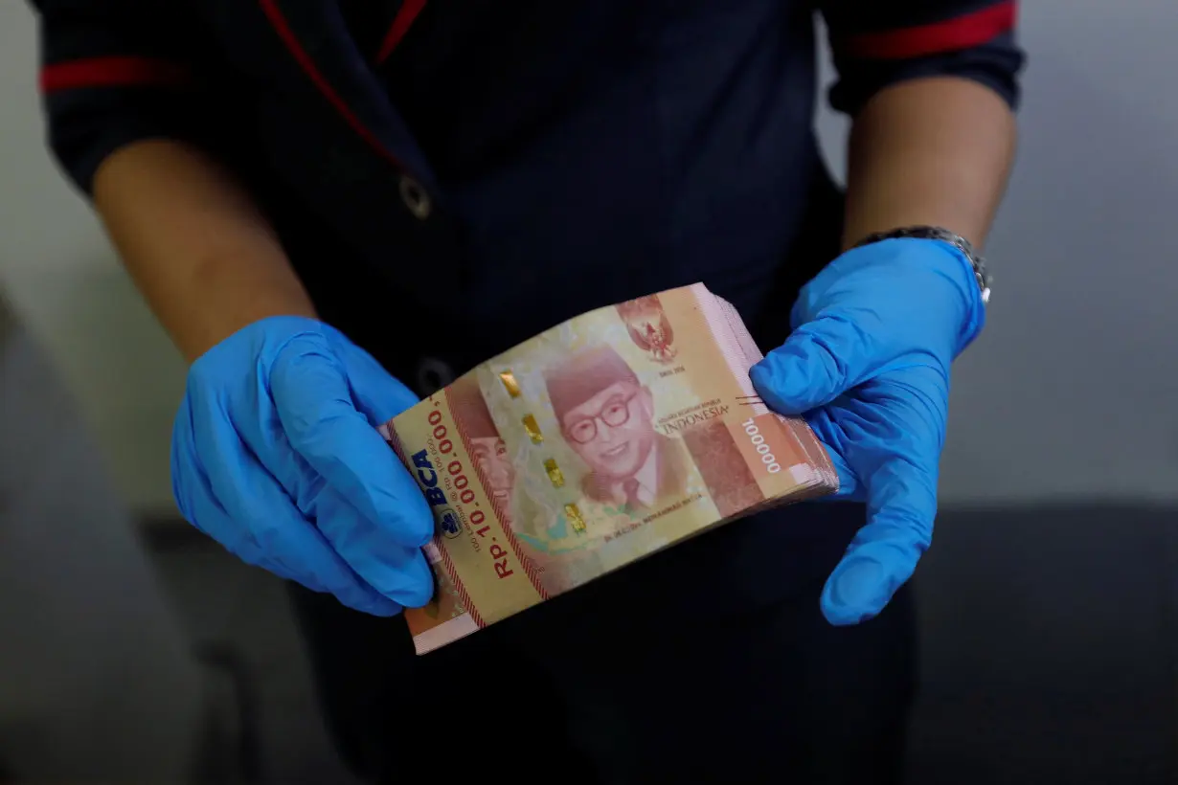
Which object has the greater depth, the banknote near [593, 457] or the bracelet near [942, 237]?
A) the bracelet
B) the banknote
A
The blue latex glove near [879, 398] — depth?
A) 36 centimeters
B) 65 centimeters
A
